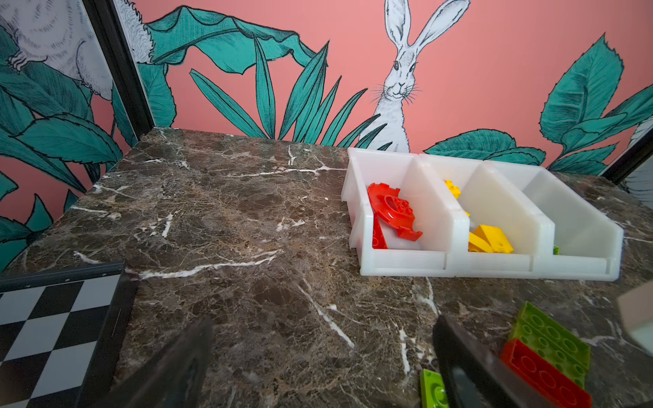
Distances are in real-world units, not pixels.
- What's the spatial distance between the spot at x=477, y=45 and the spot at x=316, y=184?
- It's about 0.408 m.
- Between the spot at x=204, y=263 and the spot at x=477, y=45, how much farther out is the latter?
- The gap is 0.171 m.
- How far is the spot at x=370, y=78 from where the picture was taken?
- Roughly 0.476 m from the viewpoint.
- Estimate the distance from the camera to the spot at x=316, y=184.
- Maybe 0.414 m.
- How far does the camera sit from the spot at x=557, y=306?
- The depth is 0.302 m.
